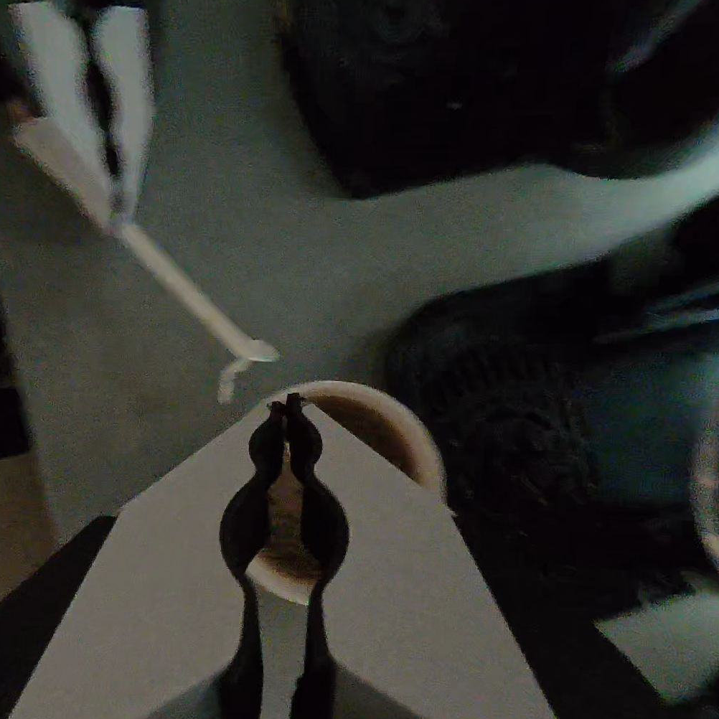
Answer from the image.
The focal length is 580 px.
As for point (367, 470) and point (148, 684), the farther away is point (367, 470).
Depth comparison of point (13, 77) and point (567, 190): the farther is point (567, 190).
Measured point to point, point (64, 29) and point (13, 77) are 33 mm apart.
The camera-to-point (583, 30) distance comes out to 394 mm.
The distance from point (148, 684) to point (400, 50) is 376 mm.
